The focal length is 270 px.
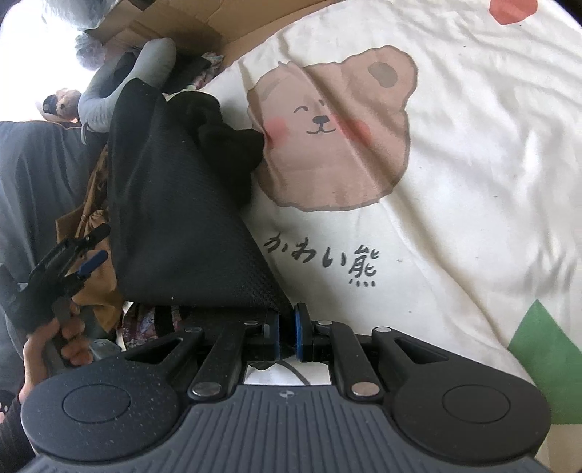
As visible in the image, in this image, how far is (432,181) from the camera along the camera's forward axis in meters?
0.146

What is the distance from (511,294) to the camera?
103 millimetres

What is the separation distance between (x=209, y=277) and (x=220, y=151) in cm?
12.9

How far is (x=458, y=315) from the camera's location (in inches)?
4.75

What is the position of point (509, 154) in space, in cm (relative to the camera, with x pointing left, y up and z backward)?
(-13.1, 5.5, -11.4)

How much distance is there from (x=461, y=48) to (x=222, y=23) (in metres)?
0.508

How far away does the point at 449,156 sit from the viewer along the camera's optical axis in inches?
5.53

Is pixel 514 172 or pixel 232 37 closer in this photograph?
pixel 514 172

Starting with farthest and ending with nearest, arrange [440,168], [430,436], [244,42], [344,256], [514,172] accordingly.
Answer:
[244,42] → [344,256] → [440,168] → [514,172] → [430,436]

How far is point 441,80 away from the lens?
147mm

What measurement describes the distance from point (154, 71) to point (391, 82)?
49.3 cm

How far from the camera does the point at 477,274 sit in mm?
119

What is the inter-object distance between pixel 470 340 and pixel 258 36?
1.799 feet

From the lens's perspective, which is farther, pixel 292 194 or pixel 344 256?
pixel 292 194

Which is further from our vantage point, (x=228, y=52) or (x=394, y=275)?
(x=228, y=52)

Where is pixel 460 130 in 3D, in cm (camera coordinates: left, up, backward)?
(-11.0, 7.4, -13.7)

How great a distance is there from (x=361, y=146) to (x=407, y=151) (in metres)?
0.035

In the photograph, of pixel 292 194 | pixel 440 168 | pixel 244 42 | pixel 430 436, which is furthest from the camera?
pixel 244 42

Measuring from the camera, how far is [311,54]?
0.246m

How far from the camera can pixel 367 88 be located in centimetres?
18.9

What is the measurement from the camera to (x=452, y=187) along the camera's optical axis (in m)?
0.137

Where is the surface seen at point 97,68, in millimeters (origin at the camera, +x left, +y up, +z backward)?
(534, 500, -491)

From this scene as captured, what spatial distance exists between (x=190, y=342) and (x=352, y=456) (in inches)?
2.32
